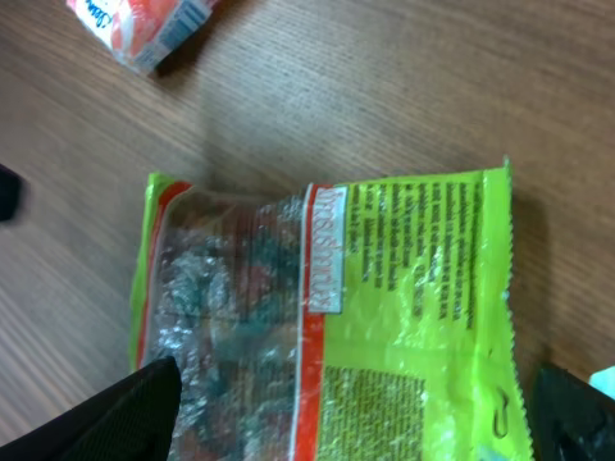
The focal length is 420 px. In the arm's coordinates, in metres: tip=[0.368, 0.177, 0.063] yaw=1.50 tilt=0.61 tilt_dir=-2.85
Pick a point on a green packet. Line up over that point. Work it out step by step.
Green packet: at (349, 275)
Spot straight below the gripper: (387, 353)
Error right in the picture ≈ -0.014 m
Error up in the picture ≈ 0.025 m
Picture right, in the arm's axes = (cos(yaw), sin(yaw)) = (cos(1.50), sin(1.50)) = (0.071, 0.997)
Picture up, in the arm's axes = (-sin(yaw), cos(yaw)) = (-0.997, 0.071)
Move = error right * picture right + error up * picture up = -0.014 * (0.071, 0.997) + 0.025 * (-0.997, 0.071) = (-0.026, -0.012) m
Target = tip + move = (0.368, 0.177) + (-0.026, -0.012) = (0.342, 0.165) m
Length of the move = sqrt((-0.026)^2 + (-0.012)^2) = 0.029 m
Lined up to begin with (within 0.02 m)? 0.029 >= 0.02, so no
